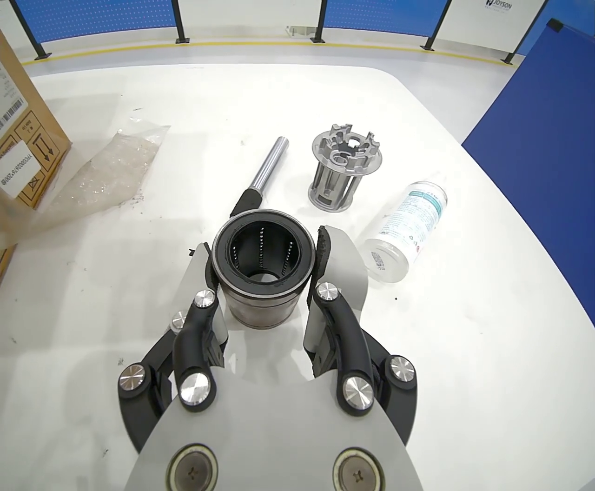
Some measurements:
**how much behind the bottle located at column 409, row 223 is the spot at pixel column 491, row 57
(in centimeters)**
About 259.3 cm

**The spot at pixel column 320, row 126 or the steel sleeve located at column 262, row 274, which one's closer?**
The steel sleeve located at column 262, row 274

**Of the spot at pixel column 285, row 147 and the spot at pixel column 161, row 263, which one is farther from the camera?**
The spot at pixel column 285, row 147

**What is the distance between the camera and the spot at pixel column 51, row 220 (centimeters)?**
About 18.5 cm

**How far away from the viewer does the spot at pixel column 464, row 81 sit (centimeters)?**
About 211.5 cm

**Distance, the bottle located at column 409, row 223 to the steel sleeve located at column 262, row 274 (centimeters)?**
About 11.1 cm

